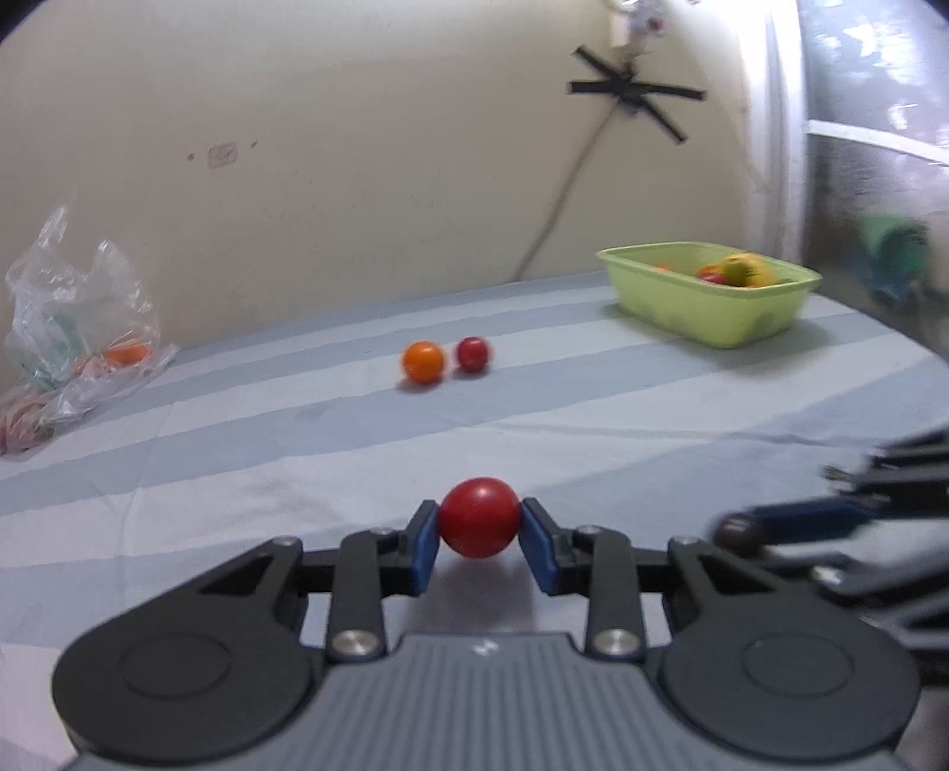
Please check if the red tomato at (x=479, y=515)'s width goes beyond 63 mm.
No
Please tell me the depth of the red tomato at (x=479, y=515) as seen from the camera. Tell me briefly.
Roughly 133 mm.
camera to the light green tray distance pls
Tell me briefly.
Looks like 287 mm.
